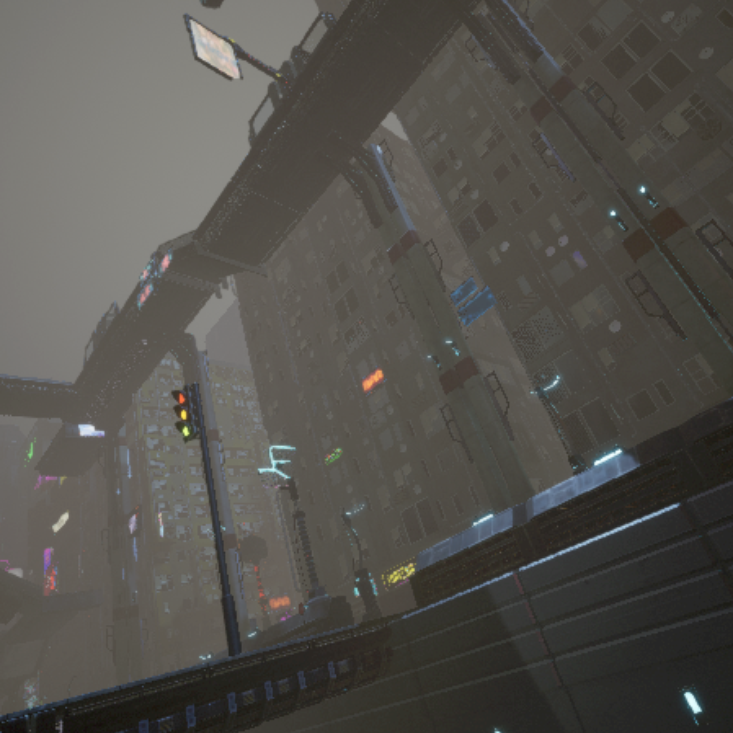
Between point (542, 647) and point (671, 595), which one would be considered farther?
point (542, 647)

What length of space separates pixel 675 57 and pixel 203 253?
1200 inches

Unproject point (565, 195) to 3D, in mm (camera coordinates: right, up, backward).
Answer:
(11945, 10267, -31153)

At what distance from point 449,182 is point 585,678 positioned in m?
30.2

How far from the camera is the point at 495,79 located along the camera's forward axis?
3659 centimetres

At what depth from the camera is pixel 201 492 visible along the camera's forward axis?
2927 inches

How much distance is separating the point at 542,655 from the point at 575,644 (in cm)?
127

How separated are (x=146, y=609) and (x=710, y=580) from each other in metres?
65.6

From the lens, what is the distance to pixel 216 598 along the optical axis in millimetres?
67184

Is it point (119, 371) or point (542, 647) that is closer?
point (542, 647)

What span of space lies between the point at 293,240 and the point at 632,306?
110 ft

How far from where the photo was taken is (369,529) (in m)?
36.7

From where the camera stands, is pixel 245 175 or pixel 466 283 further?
pixel 245 175

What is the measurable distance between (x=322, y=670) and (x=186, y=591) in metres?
53.8

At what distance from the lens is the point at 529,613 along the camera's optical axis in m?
17.3

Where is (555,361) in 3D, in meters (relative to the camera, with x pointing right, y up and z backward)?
(10.43, 0.26, -28.49)

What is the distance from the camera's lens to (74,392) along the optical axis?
2045 inches

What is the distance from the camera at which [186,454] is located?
7599cm

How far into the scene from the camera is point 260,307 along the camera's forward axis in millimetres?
52076

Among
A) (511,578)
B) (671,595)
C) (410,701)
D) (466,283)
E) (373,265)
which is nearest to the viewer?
(671,595)

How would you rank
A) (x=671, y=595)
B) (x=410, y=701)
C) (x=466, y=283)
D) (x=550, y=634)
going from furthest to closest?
(x=466, y=283) > (x=410, y=701) > (x=550, y=634) > (x=671, y=595)

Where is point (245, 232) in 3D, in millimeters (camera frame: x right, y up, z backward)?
(-8317, 9221, -36403)

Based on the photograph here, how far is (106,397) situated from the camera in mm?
52293
